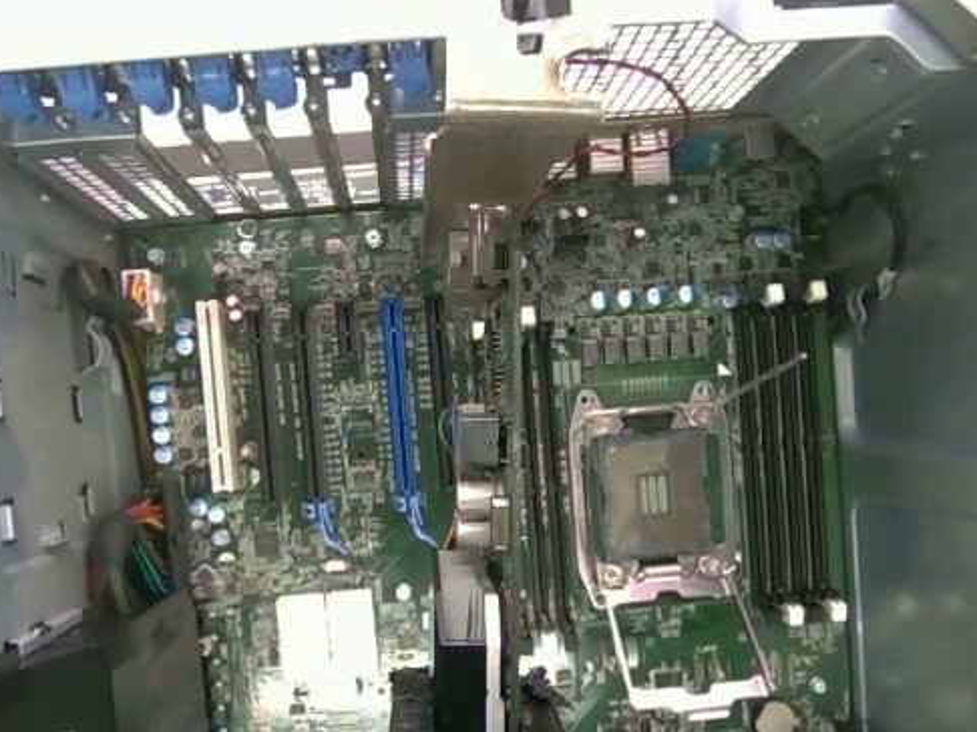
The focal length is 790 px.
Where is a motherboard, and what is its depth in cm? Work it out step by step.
Location: (604, 419)
Edge pixels: (188, 507), (835, 456)
Apparent span = sqrt((835 - 188)^2 + (507 - 456)^2) = 649 px
Physical span: about 30.5 cm
Distance = focal length * physical span / apparent span = 790 * 30.5 / 649 = 37.1 cm
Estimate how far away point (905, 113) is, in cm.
27.3
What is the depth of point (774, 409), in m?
0.373
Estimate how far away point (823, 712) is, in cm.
38.0
